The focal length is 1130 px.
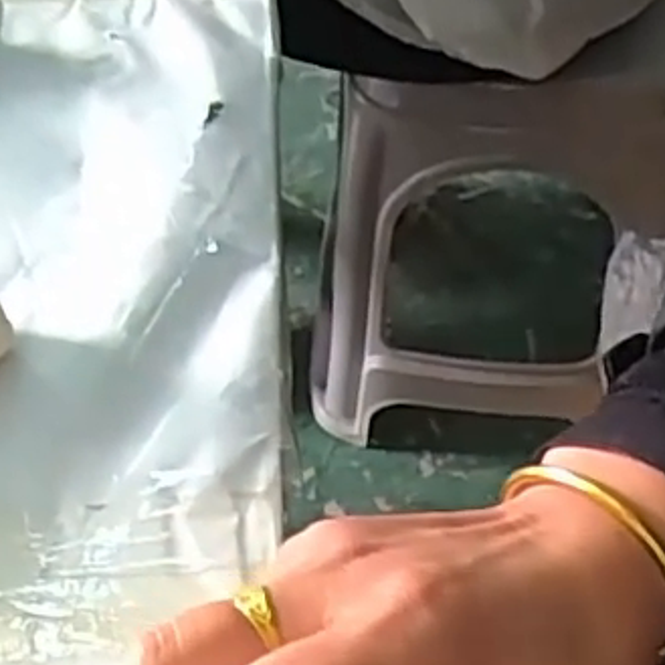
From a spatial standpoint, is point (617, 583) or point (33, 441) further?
point (33, 441)

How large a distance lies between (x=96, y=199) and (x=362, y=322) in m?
0.694

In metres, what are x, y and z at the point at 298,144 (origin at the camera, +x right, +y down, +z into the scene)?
(-0.046, -0.242, 1.511)

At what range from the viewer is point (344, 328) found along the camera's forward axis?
1.129 meters

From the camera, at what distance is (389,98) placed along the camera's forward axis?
90.7 cm

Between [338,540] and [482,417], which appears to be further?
[482,417]

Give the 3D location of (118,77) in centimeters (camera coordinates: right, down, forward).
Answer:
(-8.8, -10.3, 47.1)

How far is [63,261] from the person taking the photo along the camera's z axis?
16.40 inches

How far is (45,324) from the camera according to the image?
0.396 meters

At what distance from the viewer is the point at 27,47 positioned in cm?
48.6

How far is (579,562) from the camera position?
281 mm

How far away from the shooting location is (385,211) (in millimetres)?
982

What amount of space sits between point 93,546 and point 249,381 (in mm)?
77

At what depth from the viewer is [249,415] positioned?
0.372 metres

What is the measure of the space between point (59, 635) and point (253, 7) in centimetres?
28.8

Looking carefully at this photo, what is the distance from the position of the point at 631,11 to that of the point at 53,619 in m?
0.647

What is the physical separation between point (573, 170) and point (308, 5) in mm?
277

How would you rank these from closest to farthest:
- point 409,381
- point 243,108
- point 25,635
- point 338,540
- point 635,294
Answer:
point 338,540, point 25,635, point 243,108, point 635,294, point 409,381

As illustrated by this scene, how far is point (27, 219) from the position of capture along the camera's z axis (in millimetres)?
427

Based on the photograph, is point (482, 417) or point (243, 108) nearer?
point (243, 108)

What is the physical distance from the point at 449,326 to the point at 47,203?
956 millimetres

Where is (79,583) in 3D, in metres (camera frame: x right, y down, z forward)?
(-0.078, 0.077, 0.337)

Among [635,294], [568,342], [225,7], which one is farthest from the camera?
[568,342]
